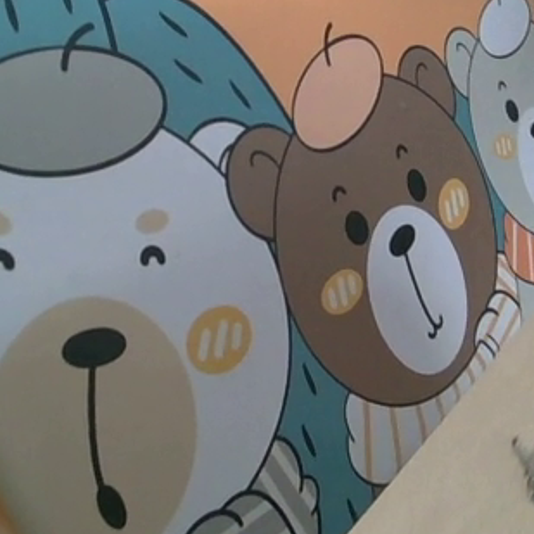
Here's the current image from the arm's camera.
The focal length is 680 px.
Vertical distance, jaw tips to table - 6.5 centimeters
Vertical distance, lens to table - 14.0 centimeters
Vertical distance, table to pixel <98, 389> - 7.5 centimeters
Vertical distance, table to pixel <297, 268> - 7.5 centimeters
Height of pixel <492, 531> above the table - 0.0 centimeters
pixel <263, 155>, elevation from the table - 7.6 centimeters
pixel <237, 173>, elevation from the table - 7.6 centimeters
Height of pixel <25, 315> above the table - 7.4 centimeters
